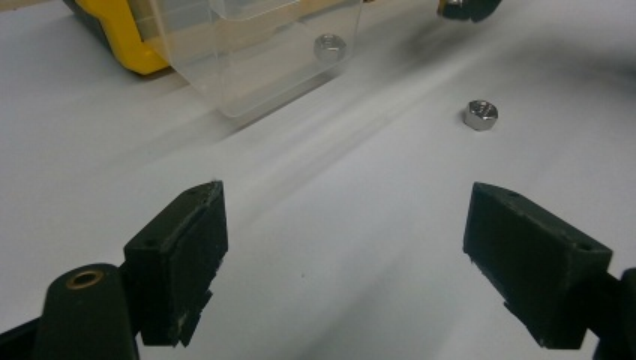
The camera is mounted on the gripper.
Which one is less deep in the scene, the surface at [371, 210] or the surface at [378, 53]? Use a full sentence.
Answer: Of the surface at [371, 210] and the surface at [378, 53], the camera is closer to the surface at [371, 210].
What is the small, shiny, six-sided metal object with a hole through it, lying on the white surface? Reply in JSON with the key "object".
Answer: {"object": "hex nut"}
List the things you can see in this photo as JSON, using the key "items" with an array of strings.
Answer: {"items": ["black gripper jaws", "metal hex nuts", "clear plastic container", "yellow and black object at the top left", "partly visible dark and yellow object at the top", "white surface"]}
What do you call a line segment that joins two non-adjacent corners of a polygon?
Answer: A diagonal
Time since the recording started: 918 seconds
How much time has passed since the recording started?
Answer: 918 seconds have passed since the recording started.
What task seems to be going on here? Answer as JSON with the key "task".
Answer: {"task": "picking up metal nuts, perhaps to put them in a clear plastic container"}
